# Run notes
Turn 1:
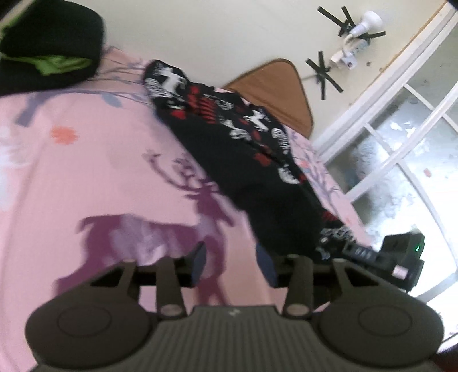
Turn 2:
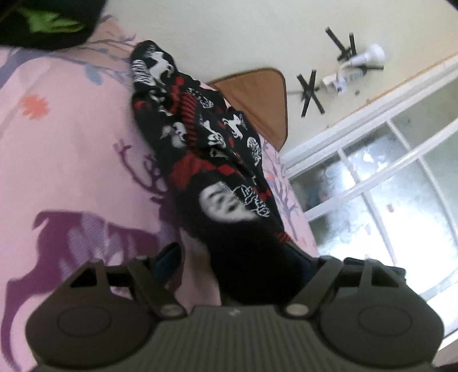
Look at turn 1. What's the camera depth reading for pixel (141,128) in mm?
About 254 millimeters.
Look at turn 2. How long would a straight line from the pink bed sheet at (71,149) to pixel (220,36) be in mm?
About 457 millimeters.
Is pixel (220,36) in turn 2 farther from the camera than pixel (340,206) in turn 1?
No.
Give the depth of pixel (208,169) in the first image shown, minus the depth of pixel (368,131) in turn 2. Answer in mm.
-477 millimeters.
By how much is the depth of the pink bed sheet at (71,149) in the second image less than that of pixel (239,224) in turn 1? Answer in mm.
114 millimeters.
